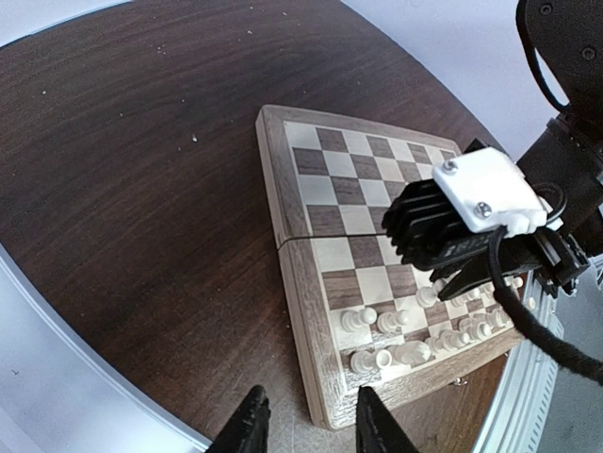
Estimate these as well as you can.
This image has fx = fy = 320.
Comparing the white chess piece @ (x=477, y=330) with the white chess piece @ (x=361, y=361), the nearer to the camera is the white chess piece @ (x=361, y=361).
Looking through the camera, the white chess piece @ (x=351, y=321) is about twenty-three centimetres away.
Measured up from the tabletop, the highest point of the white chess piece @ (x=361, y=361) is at three centimetres.
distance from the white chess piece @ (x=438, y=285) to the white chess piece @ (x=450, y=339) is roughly five centimetres
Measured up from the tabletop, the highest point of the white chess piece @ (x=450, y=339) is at three centimetres.
